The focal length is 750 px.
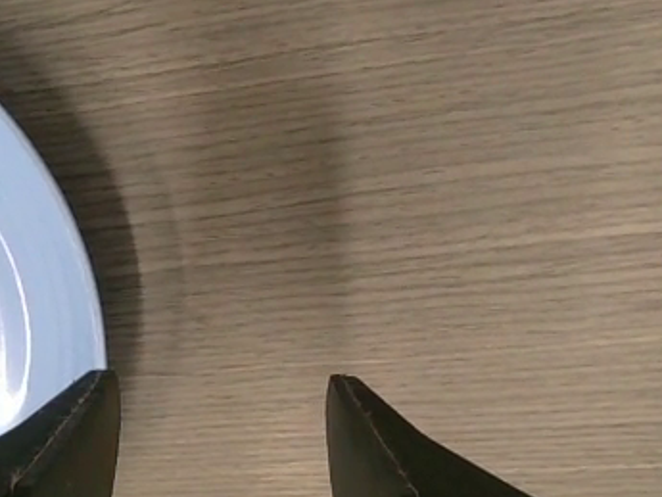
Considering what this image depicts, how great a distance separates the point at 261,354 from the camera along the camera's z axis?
20.5cm

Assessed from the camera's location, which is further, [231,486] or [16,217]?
[231,486]

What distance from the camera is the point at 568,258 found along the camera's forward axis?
19.4 centimetres

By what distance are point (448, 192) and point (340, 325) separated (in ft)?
0.144

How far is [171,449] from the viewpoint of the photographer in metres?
0.213

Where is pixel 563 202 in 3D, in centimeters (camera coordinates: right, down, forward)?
(5.5, -1.1, 19.1)

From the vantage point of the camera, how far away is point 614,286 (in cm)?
19.5

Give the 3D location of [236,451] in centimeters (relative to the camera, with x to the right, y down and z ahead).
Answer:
(-2.7, 5.9, 21.2)

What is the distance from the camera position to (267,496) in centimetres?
21.5

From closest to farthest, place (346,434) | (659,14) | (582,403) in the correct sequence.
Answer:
(346,434) → (659,14) → (582,403)

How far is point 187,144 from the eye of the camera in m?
0.193

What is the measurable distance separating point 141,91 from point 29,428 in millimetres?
109

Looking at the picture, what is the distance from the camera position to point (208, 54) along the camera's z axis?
187 millimetres

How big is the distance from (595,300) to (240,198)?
0.304ft

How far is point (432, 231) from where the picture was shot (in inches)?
7.65

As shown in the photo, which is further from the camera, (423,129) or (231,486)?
(231,486)

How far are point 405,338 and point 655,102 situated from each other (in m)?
0.080

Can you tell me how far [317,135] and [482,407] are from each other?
0.277ft

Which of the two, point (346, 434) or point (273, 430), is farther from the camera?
point (273, 430)

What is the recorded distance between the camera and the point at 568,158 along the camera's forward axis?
0.189 m

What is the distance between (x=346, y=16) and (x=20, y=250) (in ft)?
0.340

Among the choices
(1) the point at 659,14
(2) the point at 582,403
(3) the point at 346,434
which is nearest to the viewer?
(3) the point at 346,434

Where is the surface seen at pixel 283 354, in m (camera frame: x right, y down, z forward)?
(-0.013, 0.029, 0.204)
